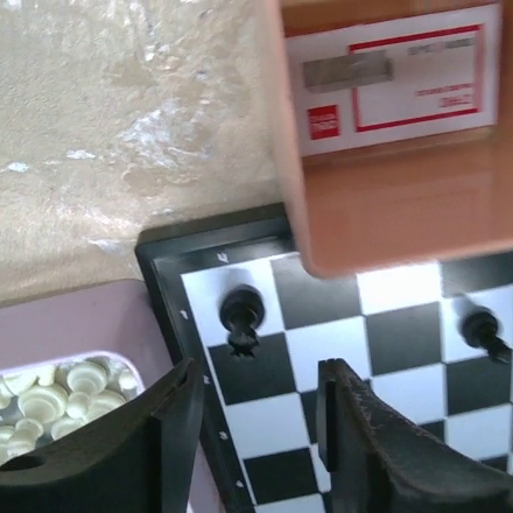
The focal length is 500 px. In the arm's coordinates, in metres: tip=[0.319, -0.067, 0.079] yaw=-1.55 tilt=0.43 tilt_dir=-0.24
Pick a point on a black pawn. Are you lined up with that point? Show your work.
Black pawn: pixel (479, 327)
Where the gripper would land: (258, 303)
Offset right in the image ≈ 0.089 m
Offset up in the image ≈ -0.014 m
Image right, in the arm's axes = (cos(yaw), sin(yaw)) = (cos(-1.55), sin(-1.55)) = (0.021, -1.000)
Image up, in the arm's axes = (-sin(yaw), cos(yaw)) = (1.000, 0.021)
Move = offset right * image right + offset up * image up = 0.089 * (0.021, -1.000) + (-0.014) * (1.000, 0.021) = (-0.012, -0.089) m
New position = tip + move = (0.319, -0.067) + (-0.012, -0.089) = (0.307, -0.156) m
Distance to move = sqrt((-0.012)^2 + (-0.089)^2) = 0.090 m
Lined up (within 0.02 m)? 0.090 >= 0.02, so no
